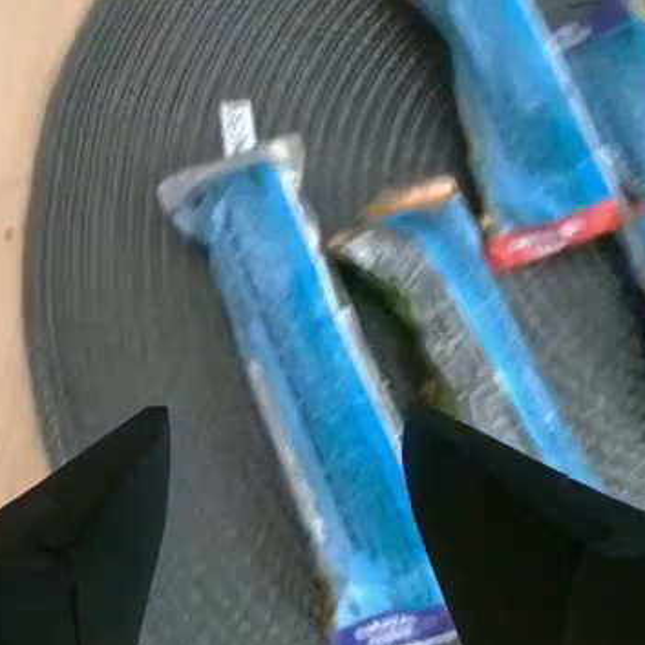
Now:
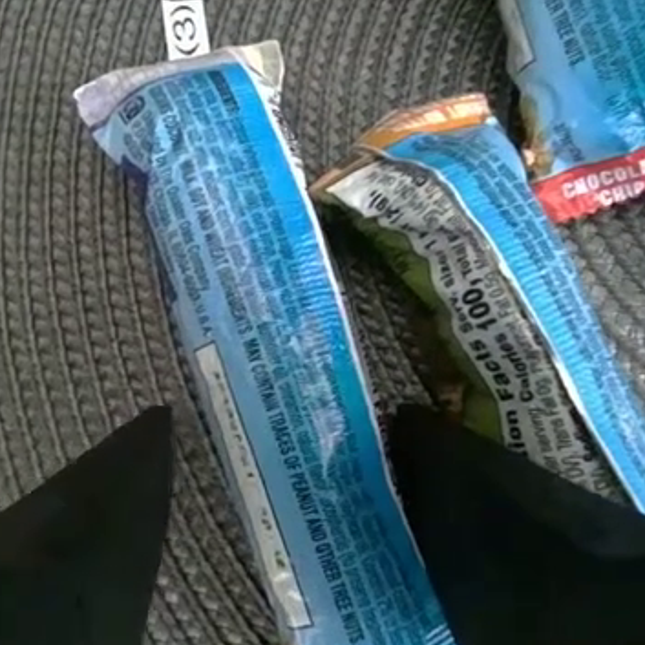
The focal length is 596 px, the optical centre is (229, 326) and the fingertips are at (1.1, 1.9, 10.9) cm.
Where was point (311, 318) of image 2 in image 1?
[323, 339]
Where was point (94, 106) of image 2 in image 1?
[171, 199]
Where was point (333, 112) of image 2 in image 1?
[344, 187]
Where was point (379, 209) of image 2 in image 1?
[375, 262]
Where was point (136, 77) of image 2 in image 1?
[197, 176]
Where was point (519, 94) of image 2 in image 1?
[475, 179]
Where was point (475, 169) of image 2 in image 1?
[443, 233]
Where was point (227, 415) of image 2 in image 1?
[270, 405]
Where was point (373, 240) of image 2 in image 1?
[371, 283]
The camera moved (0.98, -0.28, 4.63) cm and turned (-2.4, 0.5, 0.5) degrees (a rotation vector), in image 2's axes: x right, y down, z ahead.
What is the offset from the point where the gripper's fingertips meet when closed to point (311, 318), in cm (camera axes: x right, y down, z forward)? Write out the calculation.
Match in image 1: (323, 339)
Lens distortion: small
With the camera's turn undone = (323, 339) rotated by (2.4, -0.5, -0.5) degrees = (318, 313)
Shift in x = 318 - 311 = 7 px, too small to triangulate
Depth by eye ≈ 9.4 cm
Right of the camera = (x - centre x) · depth / focal length = (311 - 229) · 9.4 / 596 = 1.3 cm
Down from the camera = (y - centre y) · depth / focal length = (318 - 326) · 9.4 / 596 = -0.1 cm
From the fingertips = (right, down, depth) - fingertips = (1.3, -0.1, 9.4) - (1.1, 1.9, 10.9) = (0.2, -2.0, -1.5) cm
Between the fingers? no
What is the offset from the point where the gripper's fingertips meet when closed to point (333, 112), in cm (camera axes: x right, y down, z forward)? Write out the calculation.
Match in image 1: (344, 187)
Lens distortion: small
With the camera's turn undone = (344, 187) rotated by (2.4, -0.5, -0.5) degrees = (338, 160)
Shift in y = 160 - 112 = 48 px
Pixels from centre = 160 - 326 = -166 px
Depth = (focal length · move down - pixels from centre · move ahead) / shift = (596 · (-0.28) - (-166) · 4.63) / 48 = (-166.88 - (-768.58)) / 48 = 601.7 / 48 = 12.5 cm
Right of the camera = (x - centre x) · depth / focal length = (333 - 229) · 12.5 / 596 = 2.2 cm
Down from the camera = (y - centre y) · depth / focal length = (112 - 326) · 12.5 / 596 = -4.5 cm
From the fingertips = (right, down, depth) - fingertips = (2.2, -4.5, 12.5) - (1.1, 1.9, 10.9) = (1.1, -6.4, 1.6) cm
Between the fingers? no
